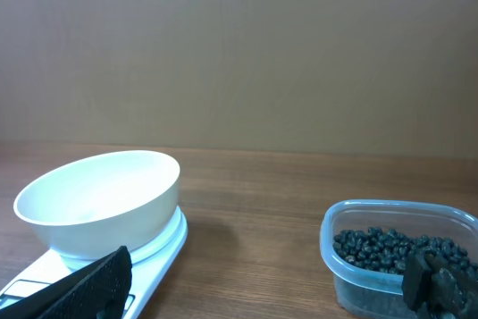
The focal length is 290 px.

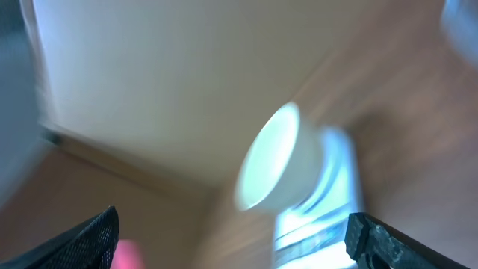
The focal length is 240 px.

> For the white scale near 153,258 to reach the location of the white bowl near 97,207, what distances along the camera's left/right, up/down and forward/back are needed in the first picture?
left by 9.9 centimeters, up by 4.8 centimeters and forward by 5.9 centimeters
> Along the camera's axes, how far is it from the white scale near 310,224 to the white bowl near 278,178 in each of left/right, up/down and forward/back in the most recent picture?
left by 5.1 centimeters, up by 6.9 centimeters and back by 3.6 centimeters
